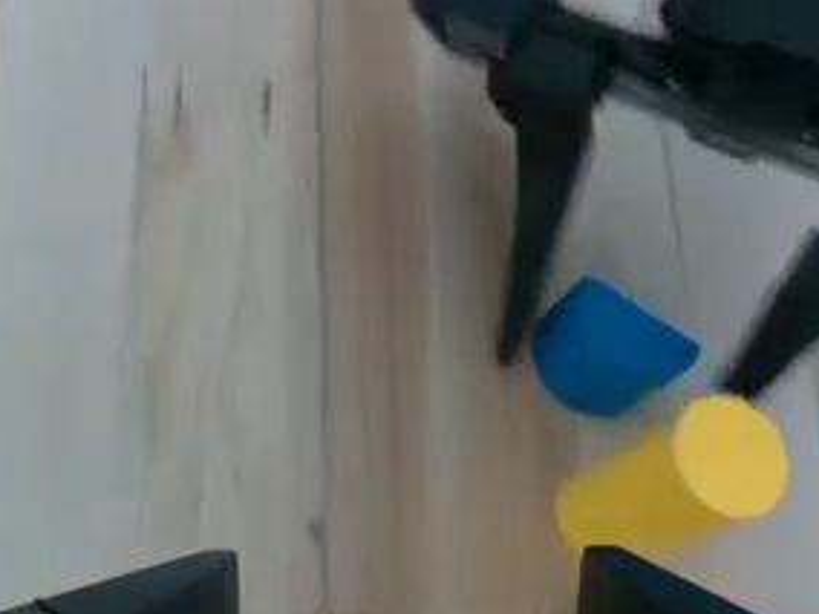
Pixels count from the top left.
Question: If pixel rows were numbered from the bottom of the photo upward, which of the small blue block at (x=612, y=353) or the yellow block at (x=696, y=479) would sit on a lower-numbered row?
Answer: The yellow block

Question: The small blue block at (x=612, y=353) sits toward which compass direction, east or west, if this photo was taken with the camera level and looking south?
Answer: West

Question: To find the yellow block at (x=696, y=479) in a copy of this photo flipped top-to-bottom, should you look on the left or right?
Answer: Right

